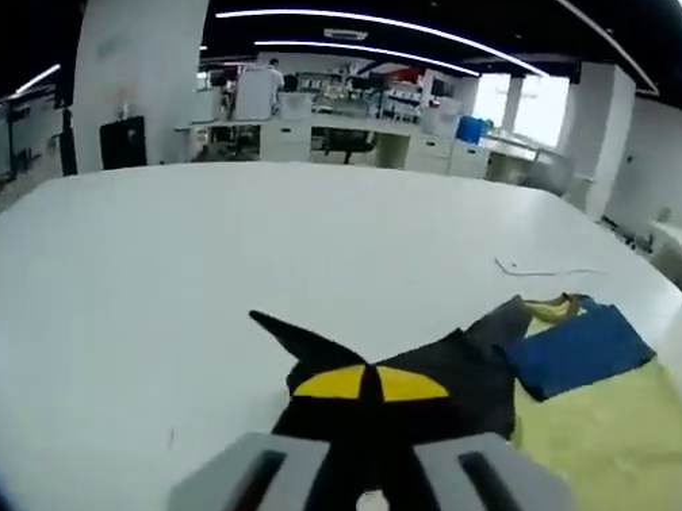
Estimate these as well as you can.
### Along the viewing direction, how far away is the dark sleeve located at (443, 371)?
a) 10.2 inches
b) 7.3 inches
a

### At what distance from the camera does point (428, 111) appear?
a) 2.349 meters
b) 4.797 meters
a

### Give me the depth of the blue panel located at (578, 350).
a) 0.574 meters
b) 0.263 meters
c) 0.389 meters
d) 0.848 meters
b

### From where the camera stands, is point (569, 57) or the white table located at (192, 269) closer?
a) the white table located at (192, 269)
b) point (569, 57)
a

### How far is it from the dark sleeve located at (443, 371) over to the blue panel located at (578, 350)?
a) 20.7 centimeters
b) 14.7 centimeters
a

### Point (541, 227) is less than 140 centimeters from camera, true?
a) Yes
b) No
a

